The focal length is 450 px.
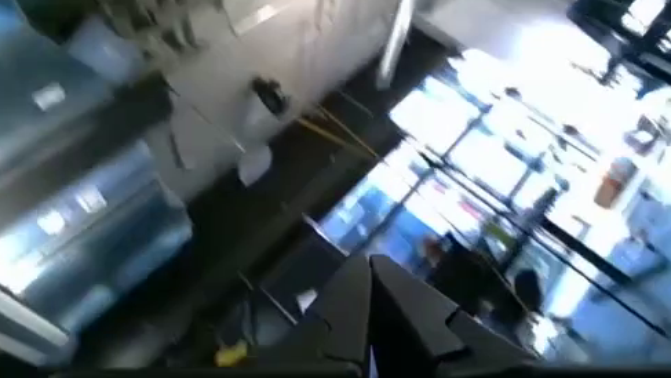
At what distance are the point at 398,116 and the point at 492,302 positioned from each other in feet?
4.981

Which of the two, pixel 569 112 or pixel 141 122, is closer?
pixel 141 122

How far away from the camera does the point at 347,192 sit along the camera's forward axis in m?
3.249

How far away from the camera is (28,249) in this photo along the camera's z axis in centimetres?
205.6

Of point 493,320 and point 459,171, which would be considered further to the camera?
point 459,171

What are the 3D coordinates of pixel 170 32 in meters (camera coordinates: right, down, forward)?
(-0.750, -0.708, 2.032)

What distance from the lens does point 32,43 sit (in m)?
1.592

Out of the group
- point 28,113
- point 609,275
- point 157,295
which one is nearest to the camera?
point 28,113

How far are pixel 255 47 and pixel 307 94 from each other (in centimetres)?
74.5

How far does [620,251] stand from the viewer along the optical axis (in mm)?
3286

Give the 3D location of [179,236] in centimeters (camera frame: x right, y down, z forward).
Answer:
(-100.0, 30.6, 286.3)

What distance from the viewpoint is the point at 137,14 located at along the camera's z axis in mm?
1860

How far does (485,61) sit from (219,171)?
2.136 metres

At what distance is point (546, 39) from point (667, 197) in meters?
1.426

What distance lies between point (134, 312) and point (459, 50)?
118.31 inches

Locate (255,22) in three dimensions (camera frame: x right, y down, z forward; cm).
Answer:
(-42.5, -88.1, 238.9)

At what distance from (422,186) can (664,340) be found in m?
1.652

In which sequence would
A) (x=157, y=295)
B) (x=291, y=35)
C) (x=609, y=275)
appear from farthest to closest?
(x=609, y=275) → (x=157, y=295) → (x=291, y=35)

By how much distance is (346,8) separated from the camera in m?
2.907

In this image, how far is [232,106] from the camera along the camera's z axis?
266.5 cm

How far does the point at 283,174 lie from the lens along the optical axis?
3.266 metres

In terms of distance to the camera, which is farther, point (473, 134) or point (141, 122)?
point (473, 134)

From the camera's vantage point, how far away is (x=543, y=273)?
3.325 meters
